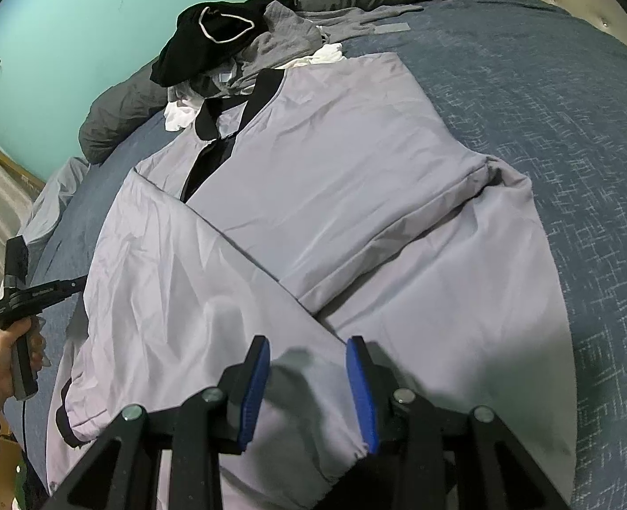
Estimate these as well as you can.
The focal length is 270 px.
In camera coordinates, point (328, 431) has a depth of 10 centimetres.
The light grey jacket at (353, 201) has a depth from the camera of 16 centimetres.
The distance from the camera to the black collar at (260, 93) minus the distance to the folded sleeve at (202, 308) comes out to 17 centimetres.
